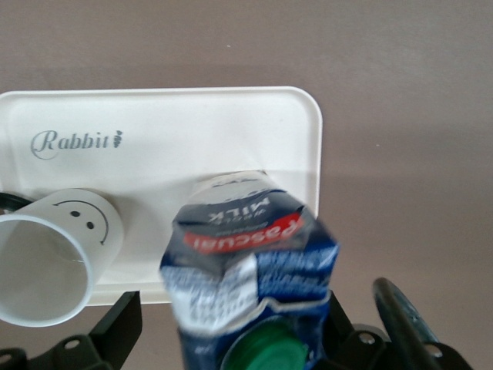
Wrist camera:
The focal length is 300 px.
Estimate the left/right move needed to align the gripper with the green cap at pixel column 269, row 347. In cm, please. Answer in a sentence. The left/right displacement of the green cap at pixel column 269, row 347 relative to the tool tip is 1.8 cm right.
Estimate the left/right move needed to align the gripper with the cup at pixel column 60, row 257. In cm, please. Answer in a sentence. The left/right displacement of the cup at pixel column 60, row 257 relative to the tool tip is 17.0 cm left.
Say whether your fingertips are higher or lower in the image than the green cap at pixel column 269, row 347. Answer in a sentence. The fingertips are higher in the image.
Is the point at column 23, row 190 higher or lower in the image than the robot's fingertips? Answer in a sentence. In the image, the point at column 23, row 190 appears higher than the robot's fingertips.
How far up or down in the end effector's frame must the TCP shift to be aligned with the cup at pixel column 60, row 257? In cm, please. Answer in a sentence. For the arm to point straight at the cup at pixel column 60, row 257, its up/down shift in the end effector's frame is 2.4 cm down.
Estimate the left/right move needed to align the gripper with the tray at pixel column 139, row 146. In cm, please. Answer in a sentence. The left/right displacement of the tray at pixel column 139, row 146 relative to the tool tip is 9.1 cm left.
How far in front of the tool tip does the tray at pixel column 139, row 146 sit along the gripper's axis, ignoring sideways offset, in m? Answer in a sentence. Projected onto the approach axis, the distance from the fingertips to the tray at pixel column 139, row 146 comes to 0.131 m.
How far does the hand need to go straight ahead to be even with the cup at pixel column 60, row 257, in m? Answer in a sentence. Projected onto the approach axis, the distance from the fingertips to the cup at pixel column 60, row 257 comes to 0.122 m.
